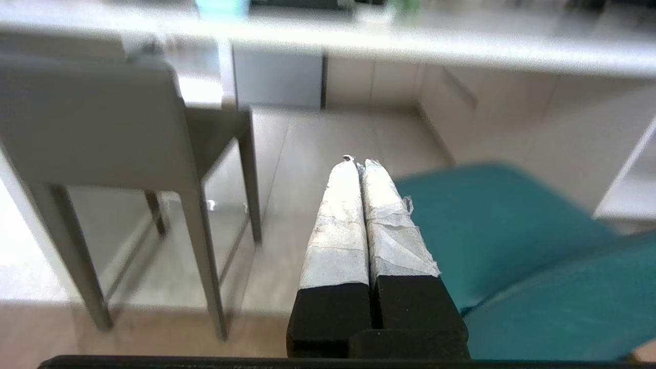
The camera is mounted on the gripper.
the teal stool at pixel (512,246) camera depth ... 481 mm.
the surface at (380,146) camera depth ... 2068 mm.
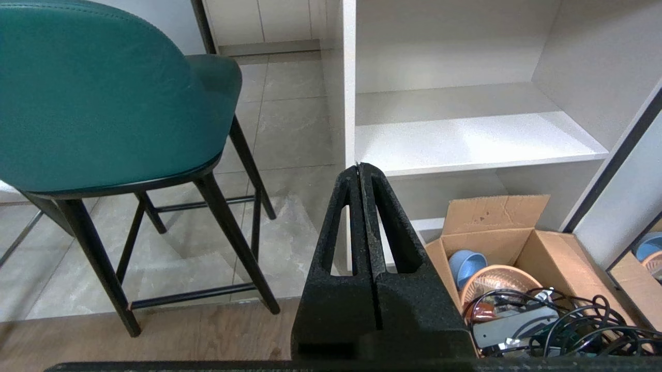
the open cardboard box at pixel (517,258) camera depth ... 905 mm.
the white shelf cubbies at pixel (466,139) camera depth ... 732 mm.
